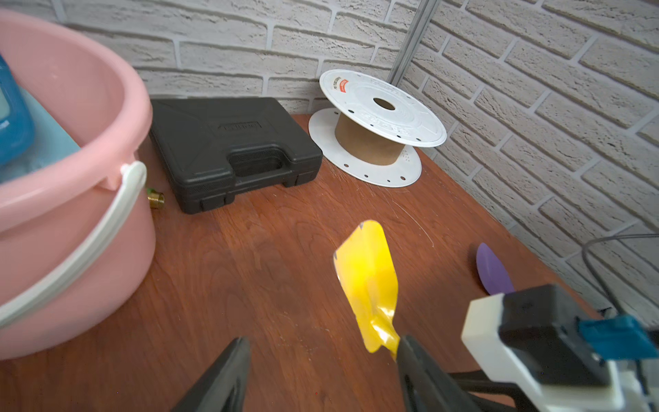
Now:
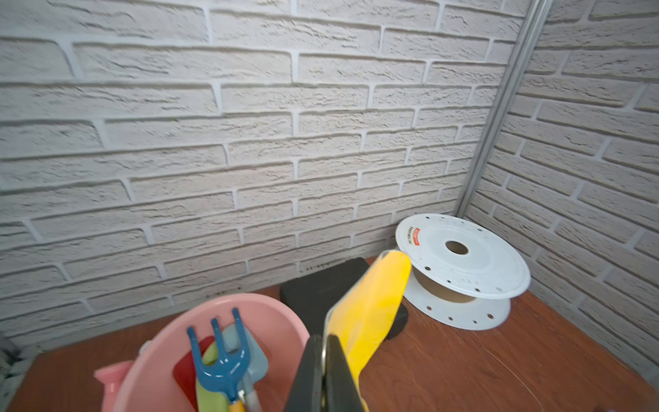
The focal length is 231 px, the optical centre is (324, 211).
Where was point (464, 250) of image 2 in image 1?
[391, 107]
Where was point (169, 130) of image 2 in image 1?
out of view
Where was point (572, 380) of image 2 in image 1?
[458, 226]
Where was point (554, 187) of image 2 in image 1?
[487, 49]
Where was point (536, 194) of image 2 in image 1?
[468, 59]
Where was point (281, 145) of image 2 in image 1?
out of view
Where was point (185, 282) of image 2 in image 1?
out of view
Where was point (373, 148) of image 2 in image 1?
out of view
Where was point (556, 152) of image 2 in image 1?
[502, 2]
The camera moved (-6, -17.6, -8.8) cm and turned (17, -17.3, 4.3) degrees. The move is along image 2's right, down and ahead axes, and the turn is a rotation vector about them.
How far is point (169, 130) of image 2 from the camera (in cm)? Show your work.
Same point in image 1: out of view, so can't triangulate
Depth by eye ≈ 38.8 cm
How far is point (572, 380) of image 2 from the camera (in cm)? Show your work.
Same point in image 1: (458, 226)
Lens distortion: small, but non-square pixels can throw off triangulation
Depth by eye ≈ 45.1 cm
